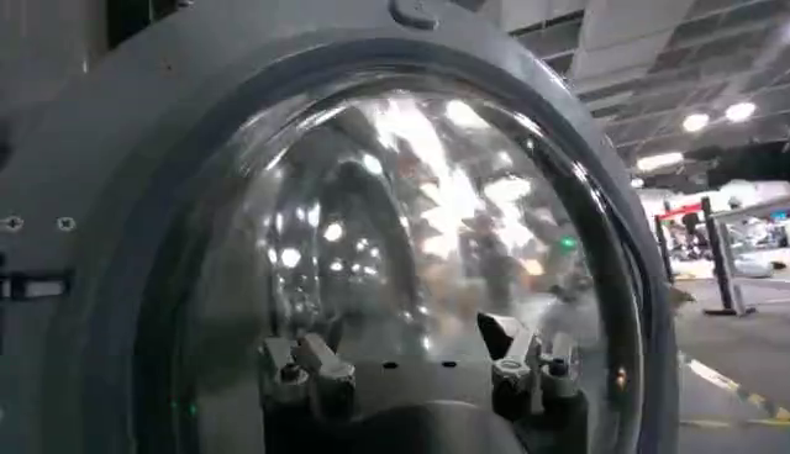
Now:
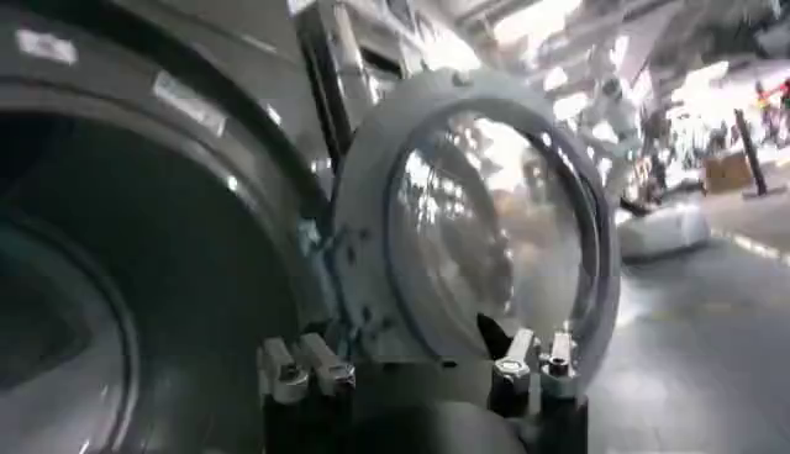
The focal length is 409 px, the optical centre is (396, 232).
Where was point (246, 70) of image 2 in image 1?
out of view
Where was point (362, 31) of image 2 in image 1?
out of view
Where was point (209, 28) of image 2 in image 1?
out of view
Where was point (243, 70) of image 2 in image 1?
out of view
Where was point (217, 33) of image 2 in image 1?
out of view
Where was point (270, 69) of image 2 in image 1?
out of view
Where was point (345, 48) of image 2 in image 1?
out of view
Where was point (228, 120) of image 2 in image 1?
out of view
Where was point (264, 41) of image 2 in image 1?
out of view
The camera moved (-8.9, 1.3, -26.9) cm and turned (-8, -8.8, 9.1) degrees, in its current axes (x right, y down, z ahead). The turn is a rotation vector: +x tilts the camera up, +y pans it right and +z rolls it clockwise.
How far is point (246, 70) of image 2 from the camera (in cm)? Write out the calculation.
Match in image 1: out of view, so can't triangulate
Estimated depth ≈ 44.9 cm
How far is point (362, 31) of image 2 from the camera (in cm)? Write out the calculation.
Match in image 1: out of view, so can't triangulate
Estimated depth ≈ 74.2 cm
